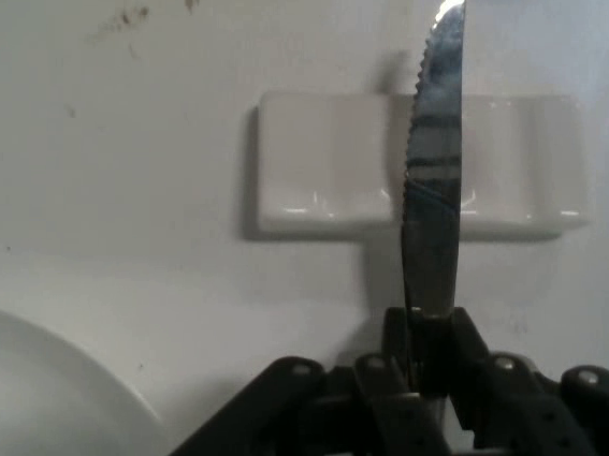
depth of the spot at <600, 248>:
8.6 in
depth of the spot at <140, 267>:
8.0 in
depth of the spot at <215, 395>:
7.9 in
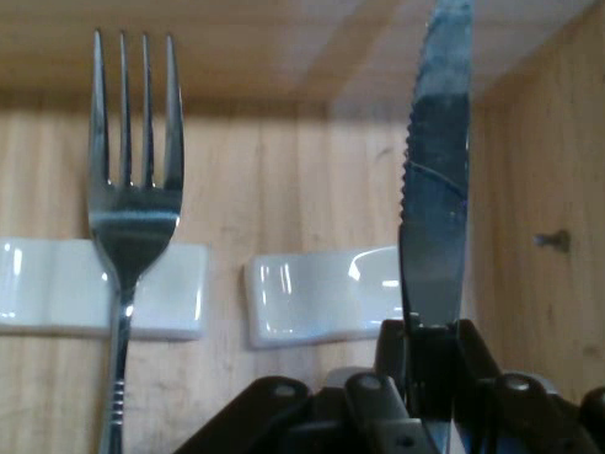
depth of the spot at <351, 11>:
9.5 in
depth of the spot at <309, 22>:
9.7 in
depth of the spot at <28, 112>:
11.3 in
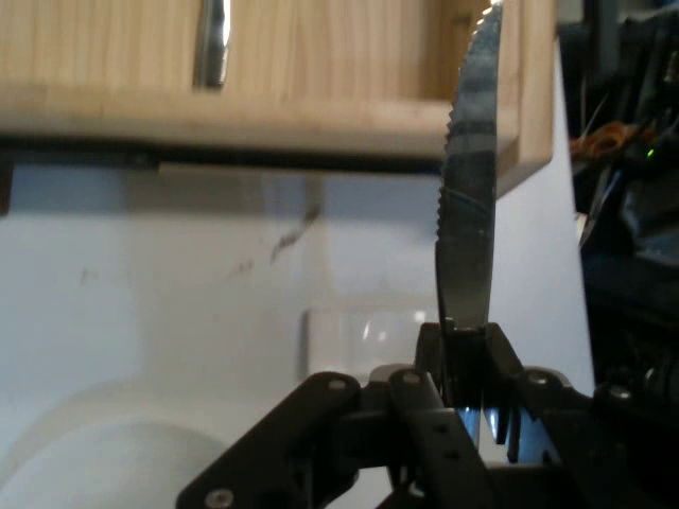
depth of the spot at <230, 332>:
15.9 in
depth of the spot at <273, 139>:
12.6 in
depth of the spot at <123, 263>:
16.0 in
